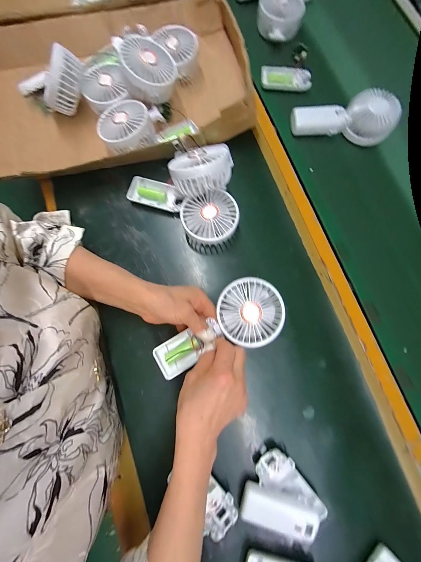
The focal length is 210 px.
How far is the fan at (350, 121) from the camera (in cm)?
39.5
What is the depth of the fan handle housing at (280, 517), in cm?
27.1
